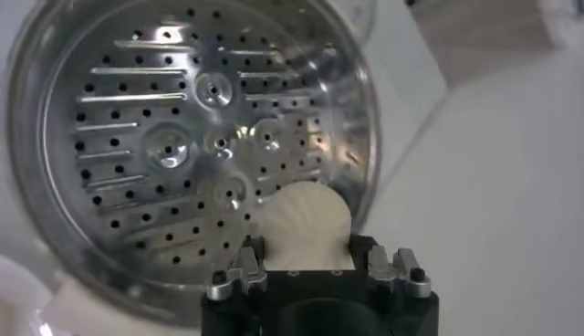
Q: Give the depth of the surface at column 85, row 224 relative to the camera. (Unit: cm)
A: 24.6cm
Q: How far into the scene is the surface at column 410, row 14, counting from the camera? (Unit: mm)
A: 650mm
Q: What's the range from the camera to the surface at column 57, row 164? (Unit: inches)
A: 9.2in
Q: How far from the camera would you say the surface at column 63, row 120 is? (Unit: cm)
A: 23.5cm
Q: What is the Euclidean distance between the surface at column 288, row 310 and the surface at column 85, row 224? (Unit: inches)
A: 8.1in
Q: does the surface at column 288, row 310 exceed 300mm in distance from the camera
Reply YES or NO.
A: NO
